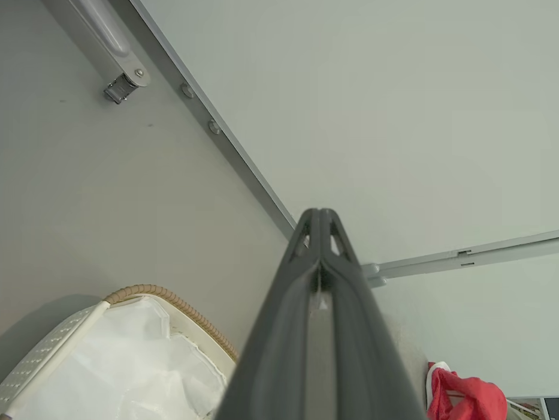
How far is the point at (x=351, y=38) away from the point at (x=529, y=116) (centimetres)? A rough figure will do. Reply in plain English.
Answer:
37 cm or so.
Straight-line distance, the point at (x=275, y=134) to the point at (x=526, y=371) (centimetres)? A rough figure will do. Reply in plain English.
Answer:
I get 134 cm.
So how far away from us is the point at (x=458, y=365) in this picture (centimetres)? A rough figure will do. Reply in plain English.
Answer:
Depth: 113 cm.
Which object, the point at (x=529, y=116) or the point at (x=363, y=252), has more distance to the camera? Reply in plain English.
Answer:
Looks like the point at (x=363, y=252).
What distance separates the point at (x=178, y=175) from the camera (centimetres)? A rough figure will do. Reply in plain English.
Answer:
It's about 65 cm away.
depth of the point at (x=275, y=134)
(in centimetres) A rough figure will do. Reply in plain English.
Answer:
I'd say 67 cm.
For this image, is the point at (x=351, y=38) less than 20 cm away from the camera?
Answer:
no
